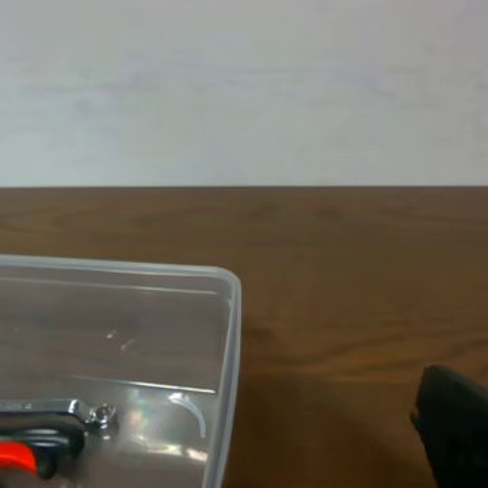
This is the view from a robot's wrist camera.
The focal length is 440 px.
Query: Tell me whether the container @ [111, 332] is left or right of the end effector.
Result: left
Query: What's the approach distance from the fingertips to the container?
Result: 178 mm
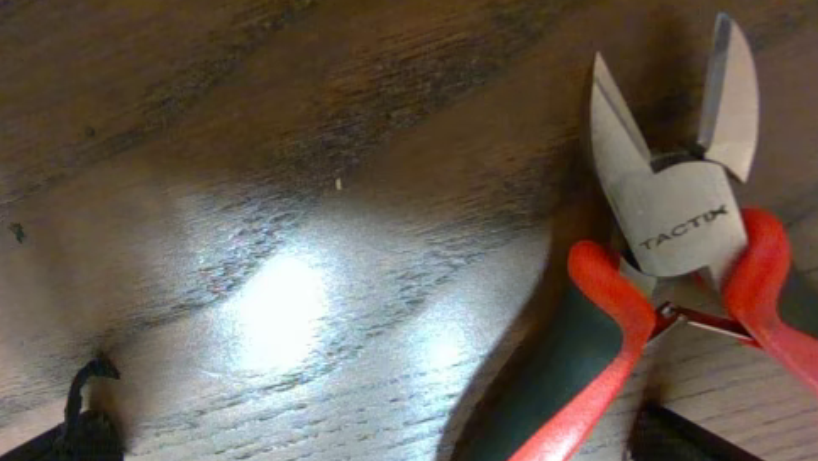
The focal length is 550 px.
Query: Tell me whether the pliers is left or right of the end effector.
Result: right
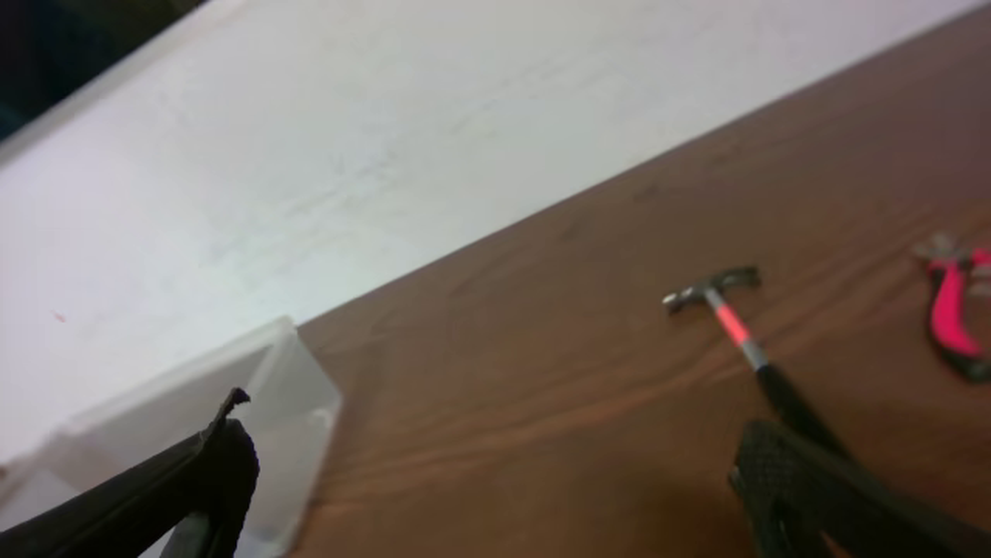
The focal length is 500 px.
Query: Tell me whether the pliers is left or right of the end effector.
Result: right
